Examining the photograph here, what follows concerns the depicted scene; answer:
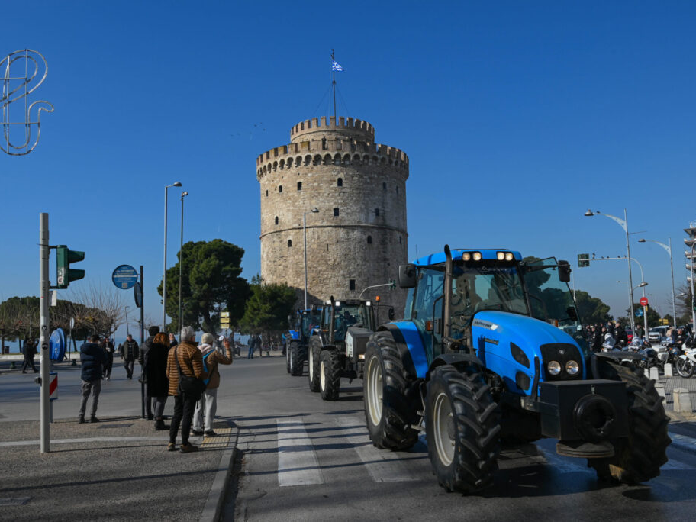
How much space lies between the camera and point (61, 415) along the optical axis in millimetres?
12743

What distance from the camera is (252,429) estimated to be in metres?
10.4

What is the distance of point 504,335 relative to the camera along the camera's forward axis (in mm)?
5967

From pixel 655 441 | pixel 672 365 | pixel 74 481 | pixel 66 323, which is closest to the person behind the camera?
pixel 655 441

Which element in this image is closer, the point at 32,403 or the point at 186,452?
the point at 186,452

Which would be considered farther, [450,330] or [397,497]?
[450,330]

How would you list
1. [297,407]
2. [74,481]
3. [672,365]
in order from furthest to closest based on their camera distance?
[672,365], [297,407], [74,481]

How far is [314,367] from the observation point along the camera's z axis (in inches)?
627

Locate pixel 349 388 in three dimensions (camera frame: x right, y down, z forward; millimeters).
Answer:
(51, 3442, 16844)

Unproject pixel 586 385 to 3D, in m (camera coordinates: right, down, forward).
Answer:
(1.98, 1.03, 5.19)

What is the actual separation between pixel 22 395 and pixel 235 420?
9.29 meters

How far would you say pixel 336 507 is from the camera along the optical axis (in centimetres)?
565

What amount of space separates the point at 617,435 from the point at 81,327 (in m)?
54.7

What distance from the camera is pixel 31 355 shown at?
28576mm

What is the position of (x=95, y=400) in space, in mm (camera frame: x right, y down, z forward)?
(-4482, 2466, 11073)

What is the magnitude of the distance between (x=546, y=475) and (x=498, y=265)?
2348 millimetres

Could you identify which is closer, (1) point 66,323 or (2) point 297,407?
(2) point 297,407

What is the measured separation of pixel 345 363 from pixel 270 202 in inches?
1928

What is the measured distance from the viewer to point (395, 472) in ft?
22.6

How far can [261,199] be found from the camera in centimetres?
6383

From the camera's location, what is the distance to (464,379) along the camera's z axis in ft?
18.6

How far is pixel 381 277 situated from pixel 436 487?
2143 inches

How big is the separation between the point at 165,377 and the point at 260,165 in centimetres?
5418
